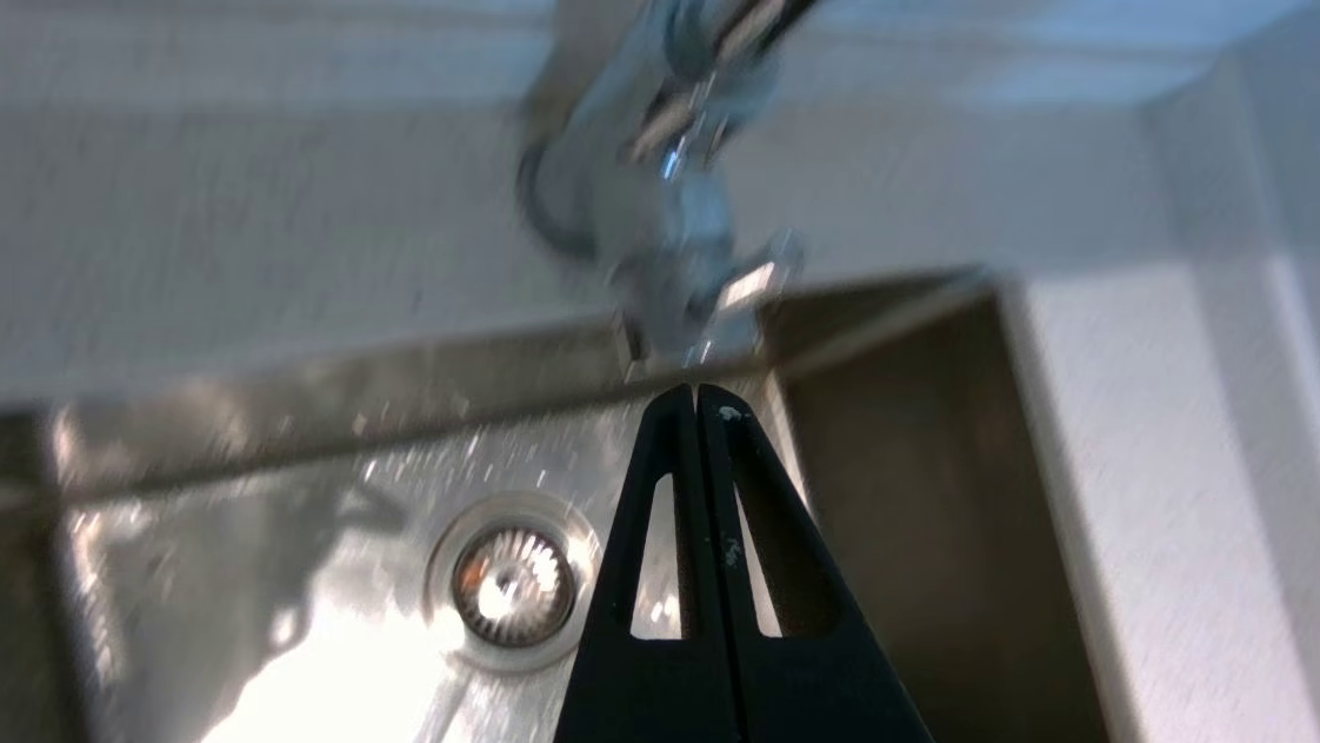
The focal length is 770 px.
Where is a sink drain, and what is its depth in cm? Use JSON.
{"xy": [517, 549], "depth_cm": 50.4}
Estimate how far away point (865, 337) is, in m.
0.496
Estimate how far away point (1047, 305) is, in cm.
44.0
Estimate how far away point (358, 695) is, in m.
0.466
